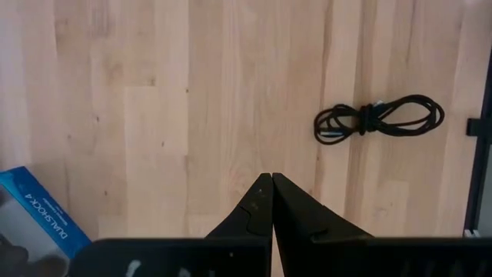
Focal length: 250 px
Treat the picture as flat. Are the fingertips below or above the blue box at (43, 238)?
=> Above
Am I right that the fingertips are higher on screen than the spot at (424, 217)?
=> Yes
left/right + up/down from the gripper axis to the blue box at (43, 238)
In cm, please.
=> Left by 26.4 cm, down by 16.3 cm
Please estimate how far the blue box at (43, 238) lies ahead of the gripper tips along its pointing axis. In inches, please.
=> Around 5.8 in
